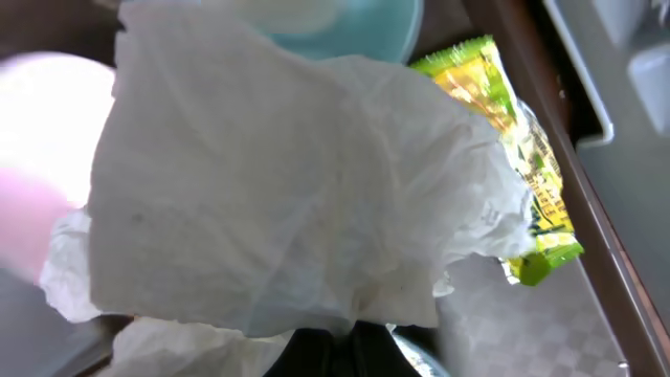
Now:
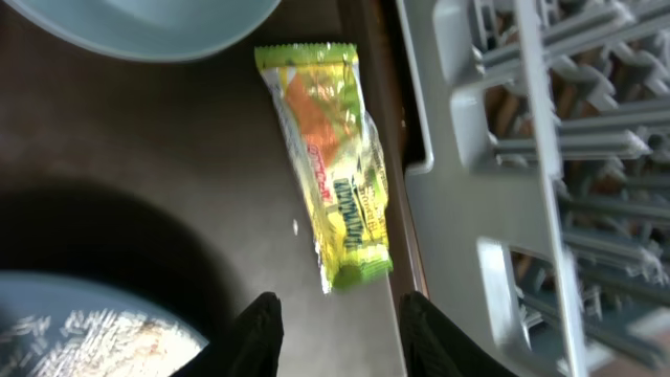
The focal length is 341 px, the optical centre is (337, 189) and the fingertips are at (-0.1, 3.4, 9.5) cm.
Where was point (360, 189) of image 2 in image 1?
[528, 177]
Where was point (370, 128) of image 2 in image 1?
[525, 113]
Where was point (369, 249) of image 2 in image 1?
[551, 238]
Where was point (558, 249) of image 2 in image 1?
out of view
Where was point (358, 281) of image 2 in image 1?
[547, 273]
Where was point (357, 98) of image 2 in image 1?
[504, 87]
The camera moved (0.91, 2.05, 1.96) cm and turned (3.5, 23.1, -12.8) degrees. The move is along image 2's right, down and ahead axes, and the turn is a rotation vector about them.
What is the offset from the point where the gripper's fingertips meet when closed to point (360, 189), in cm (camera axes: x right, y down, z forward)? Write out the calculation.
Match in image 1: (528, 177)
Lens distortion: small
Without the rotation = (528, 177) rotated by (-3.5, -23.1, 12.8) degrees = (371, 221)
Shift in y = 221 - 189 = 32 px
Pixels from centre = 221 - 189 = 32 px
Depth = (focal length × move down - pixels from centre × move ahead) / shift = (341 × 2.05 - 32 × 1.96) / 32 = (699.05 - 62.72) / 32 = 636.33 / 32 = 19.9 cm
Right of the camera = (x - centre x) × depth / focal length = (360 - 337) × 19.9 / 341 = 1.3 cm
Down from the camera = (y - centre y) × depth / focal length = (189 - 189) × 19.9 / 341 = 0.0 cm
Offset = (right, down, depth) - fingertips = (1.3, 0.0, 19.9) - (-0.1, 3.4, 9.5) = (1.4, -3.4, 10.4) cm
Between the fingers? no
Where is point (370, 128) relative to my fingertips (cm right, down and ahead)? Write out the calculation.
Match in image 1: (525, 113)
Lens distortion: small
Without the rotation = (525, 113) rotated by (-3.5, -23.1, 12.8) degrees = (380, 166)
Shift in y = 166 - 128 = 38 px
Pixels from centre = 166 - 189 = -23 px
Depth = (focal length × move down - pixels from centre × move ahead) / shift = (341 × 2.05 - (-23) × 1.96) / 38 = (699.05 - (-45.08)) / 38 = 744.13 / 38 = 19.6 cm
Right of the camera = (x - centre x) × depth / focal length = (370 - 337) × 19.6 / 341 = 1.9 cm
Down from the camera = (y - centre y) × depth / focal length = (128 - 189) × 19.6 / 341 = -3.5 cm
Offset = (right, down, depth) - fingertips = (1.9, -3.5, 19.6) - (-0.1, 3.4, 9.5) = (2.0, -6.9, 10.1) cm
Between the fingers? no
